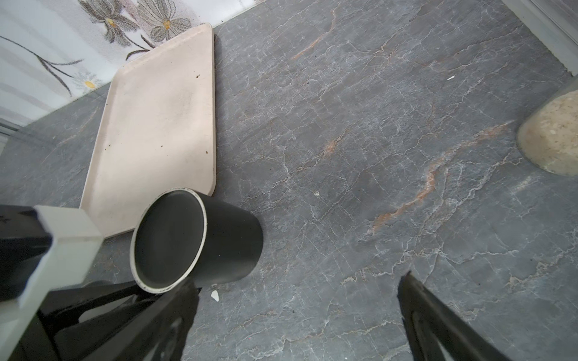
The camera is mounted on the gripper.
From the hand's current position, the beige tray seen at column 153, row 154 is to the left.
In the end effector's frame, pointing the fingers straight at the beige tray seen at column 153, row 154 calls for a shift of 0.244 meters to the left and 0.044 meters down.
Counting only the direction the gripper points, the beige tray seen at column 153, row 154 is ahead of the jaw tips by 0.269 meters.
